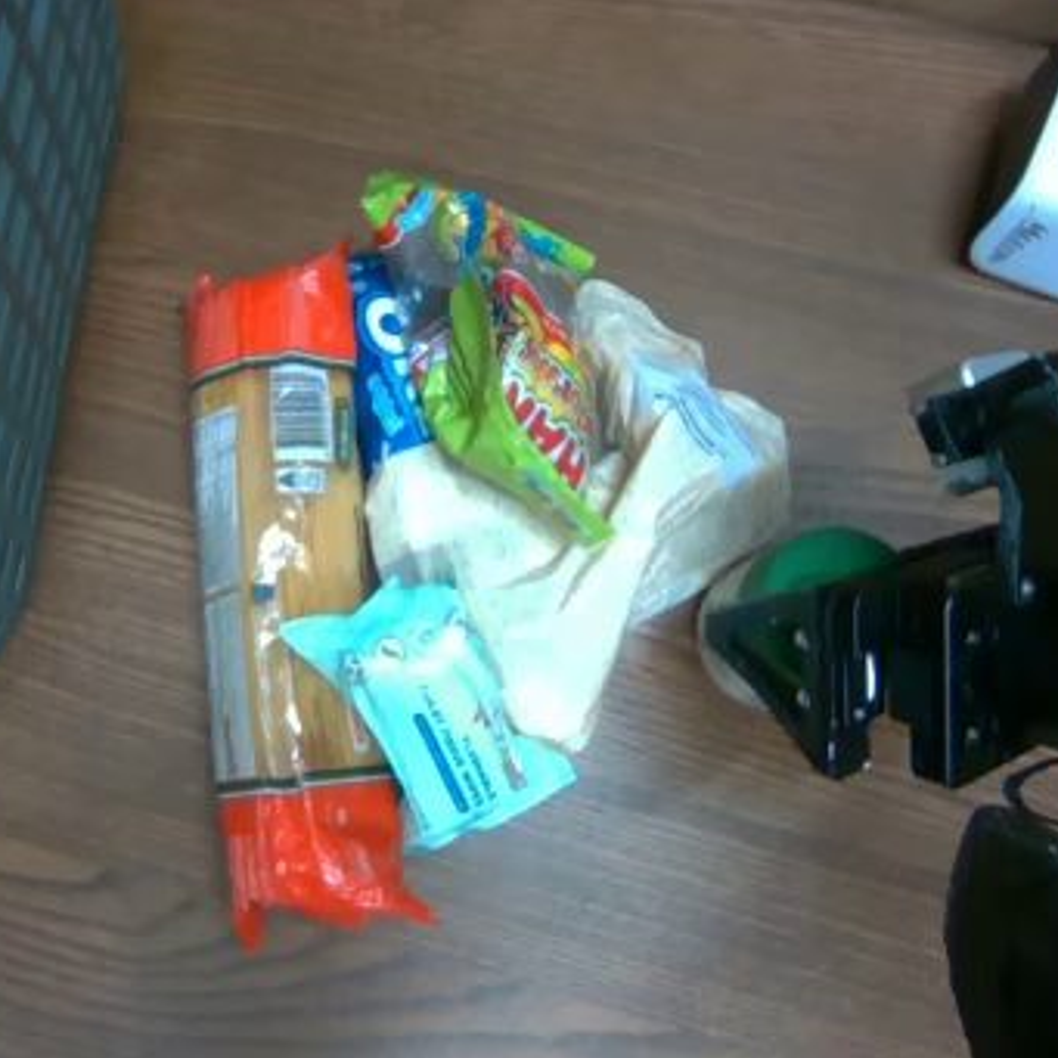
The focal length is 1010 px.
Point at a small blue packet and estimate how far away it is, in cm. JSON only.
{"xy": [398, 653], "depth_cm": 39.4}
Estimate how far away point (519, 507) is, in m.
0.432
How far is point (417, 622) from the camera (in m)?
0.397
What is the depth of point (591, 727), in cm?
44.3
